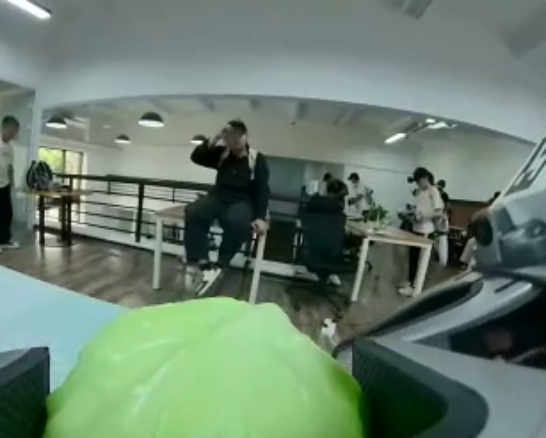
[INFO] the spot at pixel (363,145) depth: 4.79m.
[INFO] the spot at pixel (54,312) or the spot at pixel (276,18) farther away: The spot at pixel (276,18).
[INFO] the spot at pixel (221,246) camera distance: 2.06m.
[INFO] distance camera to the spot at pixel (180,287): 2.34m.
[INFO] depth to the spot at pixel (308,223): 2.81m.
